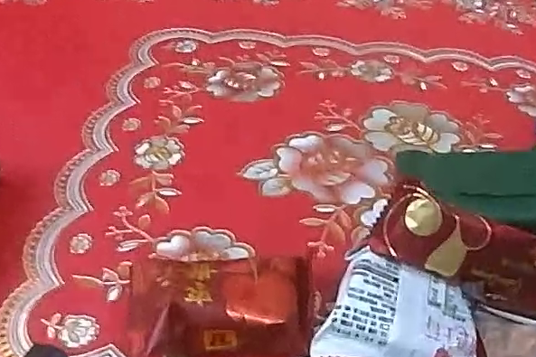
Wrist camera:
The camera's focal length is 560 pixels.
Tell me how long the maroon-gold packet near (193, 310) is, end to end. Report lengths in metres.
approximately 0.07 metres
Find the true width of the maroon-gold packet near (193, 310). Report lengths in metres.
approximately 0.04 metres
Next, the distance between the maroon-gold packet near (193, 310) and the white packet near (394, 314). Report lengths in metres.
approximately 0.07 metres
